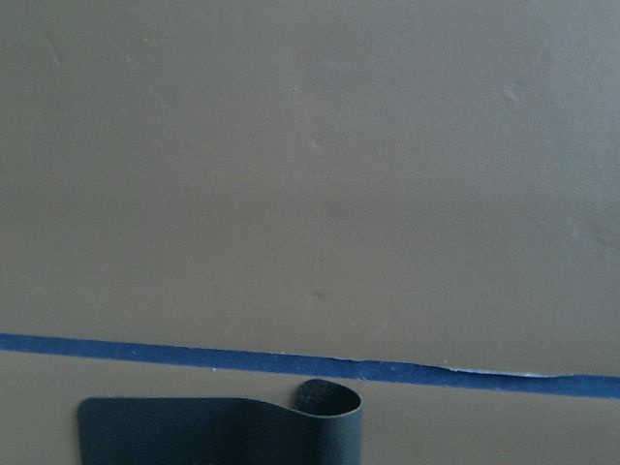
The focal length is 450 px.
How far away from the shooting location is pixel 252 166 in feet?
0.725

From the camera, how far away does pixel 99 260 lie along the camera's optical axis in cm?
23.9

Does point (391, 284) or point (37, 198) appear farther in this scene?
point (37, 198)

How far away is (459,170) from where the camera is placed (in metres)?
0.202

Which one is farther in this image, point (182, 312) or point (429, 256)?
point (182, 312)

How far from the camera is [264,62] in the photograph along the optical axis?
218 mm

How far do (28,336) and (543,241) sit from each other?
271 mm

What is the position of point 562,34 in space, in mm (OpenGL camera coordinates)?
(108, 85, -192)

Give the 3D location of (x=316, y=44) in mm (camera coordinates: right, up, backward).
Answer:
(2, 89, -213)

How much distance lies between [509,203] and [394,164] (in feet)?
0.175

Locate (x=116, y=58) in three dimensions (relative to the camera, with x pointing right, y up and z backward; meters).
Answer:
(-0.101, 0.090, -0.233)

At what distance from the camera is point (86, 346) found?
242 mm

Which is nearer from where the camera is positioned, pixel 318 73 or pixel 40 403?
pixel 318 73

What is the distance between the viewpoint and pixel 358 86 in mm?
210

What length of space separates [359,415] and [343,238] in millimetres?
84

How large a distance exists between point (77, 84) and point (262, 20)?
0.105 metres

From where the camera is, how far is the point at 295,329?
219 mm

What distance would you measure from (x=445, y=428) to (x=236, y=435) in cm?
10.1

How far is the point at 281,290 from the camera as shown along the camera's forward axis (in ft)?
0.723

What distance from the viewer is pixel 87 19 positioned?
0.774 ft

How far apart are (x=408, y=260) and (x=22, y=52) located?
235mm
